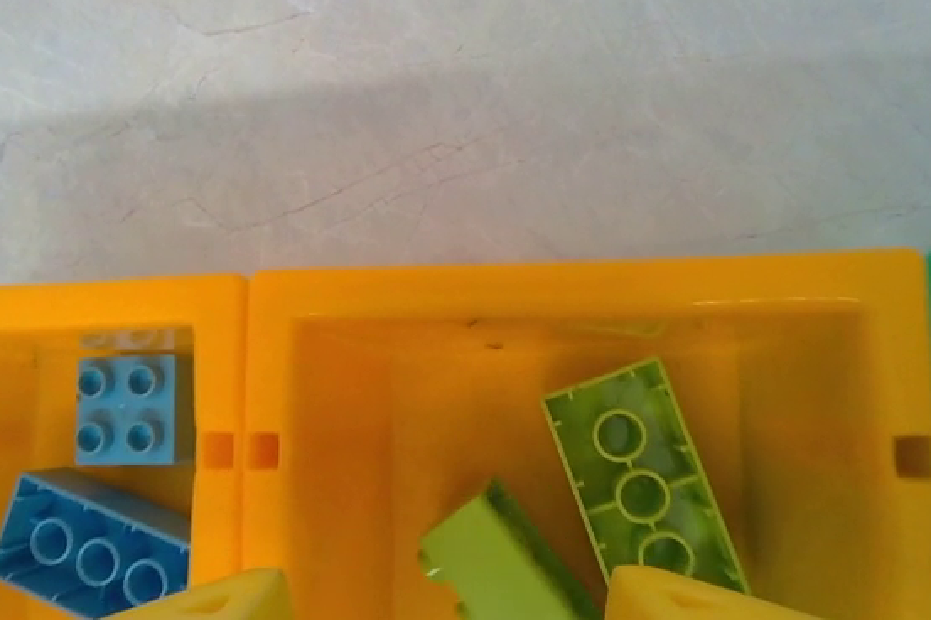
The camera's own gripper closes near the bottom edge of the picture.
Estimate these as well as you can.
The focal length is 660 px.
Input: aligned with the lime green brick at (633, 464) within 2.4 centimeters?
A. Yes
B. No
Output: B
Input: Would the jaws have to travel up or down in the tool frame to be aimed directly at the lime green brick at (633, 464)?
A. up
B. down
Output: B
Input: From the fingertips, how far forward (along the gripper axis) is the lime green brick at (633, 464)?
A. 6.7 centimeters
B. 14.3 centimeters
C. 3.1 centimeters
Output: A
